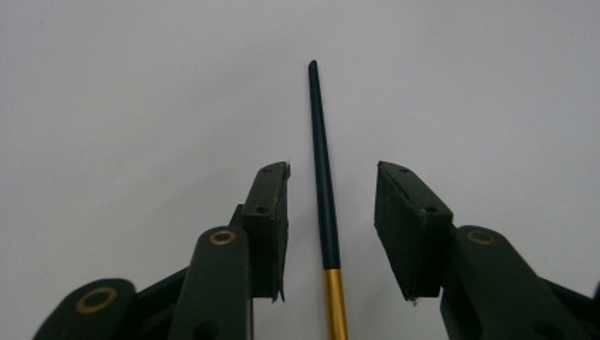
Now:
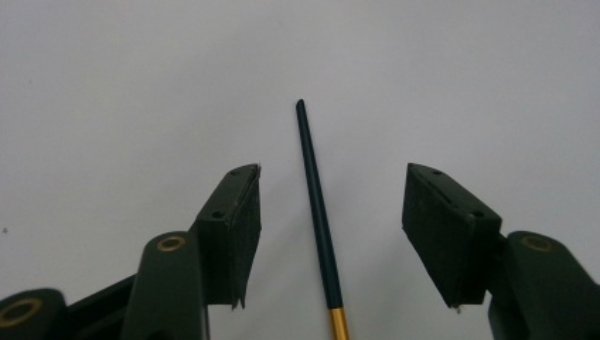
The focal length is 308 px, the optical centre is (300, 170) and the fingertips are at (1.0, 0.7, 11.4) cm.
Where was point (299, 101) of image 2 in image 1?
[312, 62]
